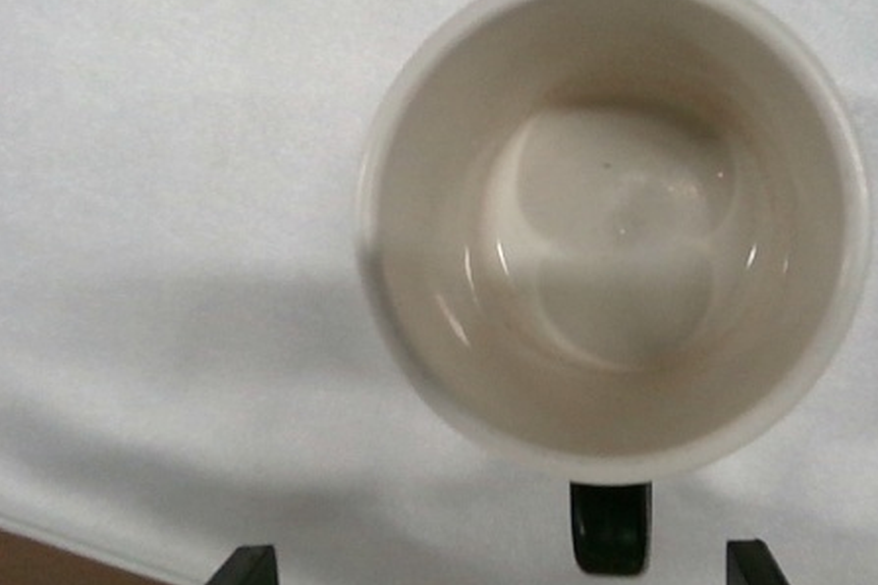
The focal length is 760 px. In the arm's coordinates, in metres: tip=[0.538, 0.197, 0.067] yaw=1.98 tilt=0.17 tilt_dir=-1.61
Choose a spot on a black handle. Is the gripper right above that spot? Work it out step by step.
Black handle: pixel (609, 511)
Where the gripper would land: (547, 473)
Error right in the picture ≈ 0.022 m
Error up in the picture ≈ 0.007 m, ignoring height (the point only appears below the landing spot because of the viewpoint)
Picture right, in the arm's axes = (cos(yaw), sin(yaw)) = (cos(1.98), sin(1.98)) = (-0.398, 0.917)
Picture up, in the arm's axes = (-sin(yaw), cos(yaw)) = (-0.917, -0.398)
Move = error right × picture right + error up × picture up = 0.022 × (-0.398, 0.917) + 0.007 × (-0.917, -0.398) = (-0.015, 0.017) m
New position = tip + move = (0.538, 0.197) + (-0.015, 0.017) = (0.523, 0.214) m
Length of the move = √((-0.015)² + 0.017²) = 0.023 m
Lined up (within 0.02 m)? 0.023 ≥ 0.02, so no
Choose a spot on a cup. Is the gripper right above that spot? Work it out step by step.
Cup: pixel (613, 195)
Where the gripper would land: (547, 473)
Error right in the picture ≈ 0.020 m
Error up in the picture ≈ 0.081 m
Picture right, in the arm's axes = (cos(yaw), sin(yaw)) = (cos(1.98), sin(1.98)) = (-0.398, 0.917)
Picture up, in the arm's axes = (-sin(yaw), cos(yaw)) = (-0.917, -0.398)
Move = error right × picture right + error up × picture up = 0.020 × (-0.398, 0.917) + 0.081 × (-0.917, -0.398) = (-0.082, -0.014) m
New position = tip + move = (0.538, 0.197) + (-0.082, -0.014) = (0.456, 0.183) m
Length of the move = √((-0.082)² + (-0.014)²) = 0.083 m
Lined up (within 0.02 m)? 0.083 ≥ 0.02, so no
